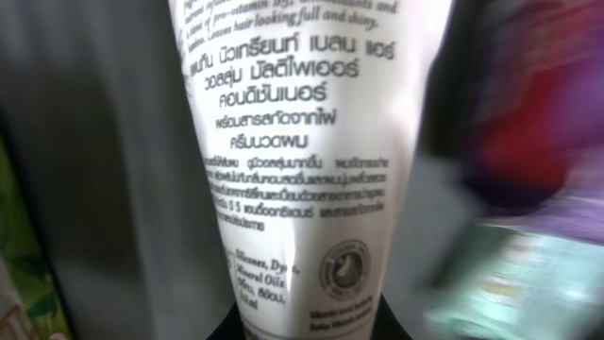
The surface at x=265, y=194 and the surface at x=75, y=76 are 0.09 m apart.
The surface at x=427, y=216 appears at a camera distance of 0.14 m.
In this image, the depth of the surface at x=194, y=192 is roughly 0.12 m.
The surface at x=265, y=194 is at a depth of 0.05 m.
